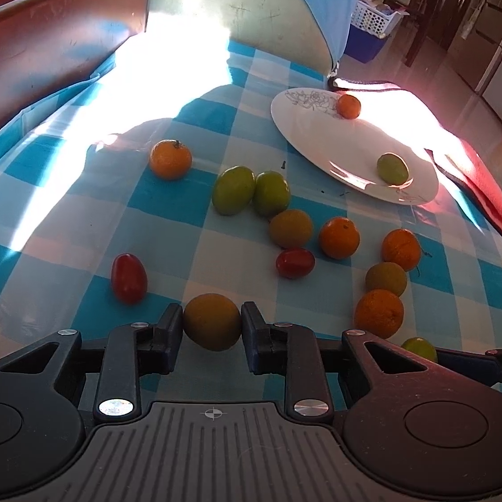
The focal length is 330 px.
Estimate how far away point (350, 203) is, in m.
0.27
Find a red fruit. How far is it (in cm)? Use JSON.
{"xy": [128, 277], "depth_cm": 17.8}
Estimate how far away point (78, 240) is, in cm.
20.5
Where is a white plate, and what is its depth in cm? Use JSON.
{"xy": [346, 148], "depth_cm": 32.4}
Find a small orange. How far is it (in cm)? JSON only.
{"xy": [339, 237], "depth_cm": 21.8}
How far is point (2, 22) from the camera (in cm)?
17.8
